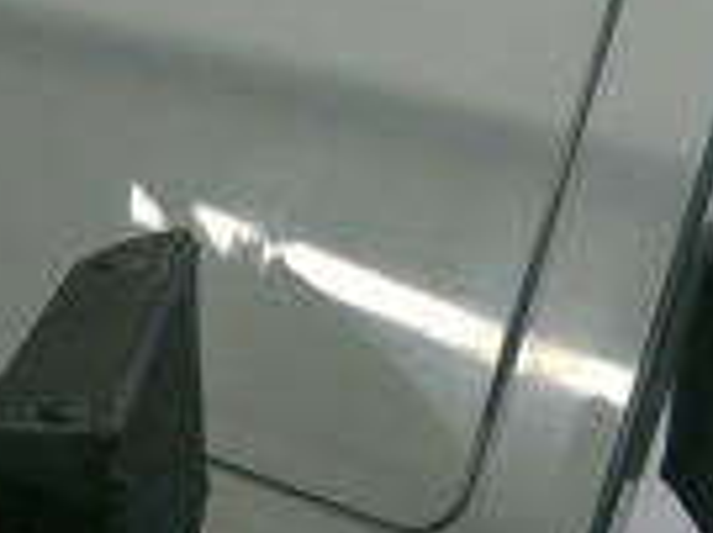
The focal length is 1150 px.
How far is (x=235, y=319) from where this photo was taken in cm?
16.2

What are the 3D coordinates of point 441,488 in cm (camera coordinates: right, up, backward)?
(1.0, -2.7, -14.0)

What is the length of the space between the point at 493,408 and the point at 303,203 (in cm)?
4.7

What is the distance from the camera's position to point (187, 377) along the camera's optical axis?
0.098m

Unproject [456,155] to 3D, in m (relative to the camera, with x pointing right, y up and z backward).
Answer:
(0.015, 0.016, -0.175)

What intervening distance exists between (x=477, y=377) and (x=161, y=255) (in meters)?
0.059

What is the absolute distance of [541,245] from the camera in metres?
0.161

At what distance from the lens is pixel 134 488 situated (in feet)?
0.257

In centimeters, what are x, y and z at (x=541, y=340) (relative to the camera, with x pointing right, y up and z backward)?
(2.4, -1.0, -14.9)

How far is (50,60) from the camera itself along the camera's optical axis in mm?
205

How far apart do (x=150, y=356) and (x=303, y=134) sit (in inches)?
3.95

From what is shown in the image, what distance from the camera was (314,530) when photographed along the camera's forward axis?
0.137m

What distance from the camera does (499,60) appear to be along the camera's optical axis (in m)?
0.188

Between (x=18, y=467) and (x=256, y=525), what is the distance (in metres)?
0.066

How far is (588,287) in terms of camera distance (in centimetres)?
15.4

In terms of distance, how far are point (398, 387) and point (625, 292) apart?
0.032 meters

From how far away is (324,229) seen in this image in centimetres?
17.0
